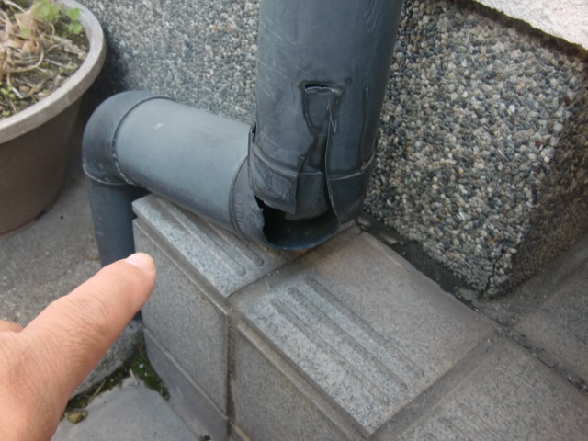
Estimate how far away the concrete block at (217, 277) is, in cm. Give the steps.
Edge pixels: (298, 252), (222, 412)
True size ~ 18.5 cm
Apparent size = sqrt((298 - 222)**2 + (412 - 252)**2) = 177 px
Focal length ~ 640 px
Depth = focal length * true size / apparent size = 640 * 18.5 / 177 = 66.9 cm
